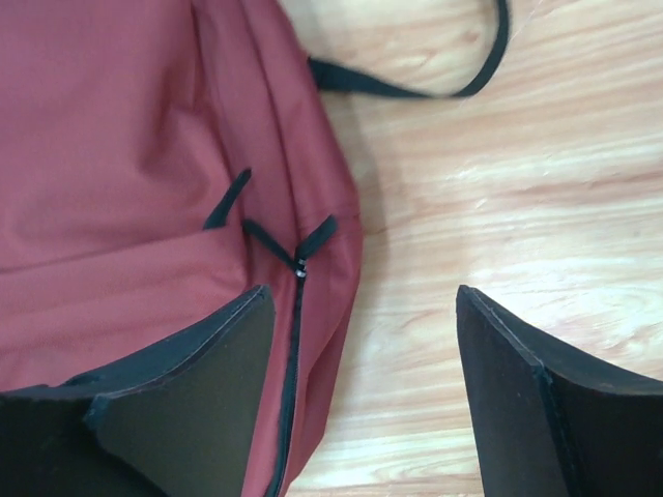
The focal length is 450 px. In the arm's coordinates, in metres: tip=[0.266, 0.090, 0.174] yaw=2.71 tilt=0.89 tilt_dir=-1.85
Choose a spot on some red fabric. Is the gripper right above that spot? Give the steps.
Red fabric: at (111, 104)
Going straight down, the gripper lands at: (403, 271)
Gap right in the picture ≈ -0.145 m
Gap up in the picture ≈ 0.096 m
Picture right, in the arm's axes = (cos(yaw), sin(yaw)) = (cos(2.71), sin(2.71)) = (-0.908, 0.418)
Picture up, in the arm's axes = (-sin(yaw), cos(yaw)) = (-0.418, -0.908)
Move = gap right · picture right + gap up · picture up = -0.145 · (-0.908, 0.418) + 0.096 · (-0.418, -0.908) = (0.092, -0.148) m
New position = tip + move = (0.266, 0.090) + (0.092, -0.148) = (0.358, -0.058) m
Distance to move = √(0.092² + (-0.148)²) = 0.174 m
Lined up (within 0.02 m)? 0.174 ≥ 0.02, so no
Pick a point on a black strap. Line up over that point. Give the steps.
Black strap: at (337, 78)
Going straight down, the gripper lands at: (403, 271)
Gap right in the picture ≈ -0.044 m
Gap up in the picture ≈ 0.135 m
Picture right, in the arm's axes = (cos(yaw), sin(yaw)) = (cos(2.71), sin(2.71)) = (-0.908, 0.418)
Picture up, in the arm's axes = (-sin(yaw), cos(yaw)) = (-0.418, -0.908)
Move = gap right · picture right + gap up · picture up = -0.044 · (-0.908, 0.418) + 0.135 · (-0.418, -0.908) = (-0.016, -0.141) m
New position = tip + move = (0.266, 0.090) + (-0.016, -0.141) = (0.250, -0.051) m
Distance to move = √((-0.016)² + (-0.141)²) = 0.142 m
Lined up already (within 0.02 m)? 0.142 ≥ 0.02, so no
